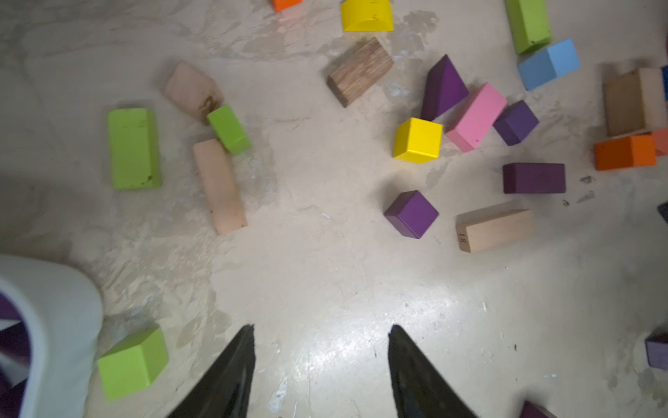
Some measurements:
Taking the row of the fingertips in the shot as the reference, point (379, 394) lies below it.
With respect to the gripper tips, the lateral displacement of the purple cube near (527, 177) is 8.2 in right.
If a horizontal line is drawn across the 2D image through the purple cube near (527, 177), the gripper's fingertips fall below it.
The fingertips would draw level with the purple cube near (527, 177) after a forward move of 6.2 in.
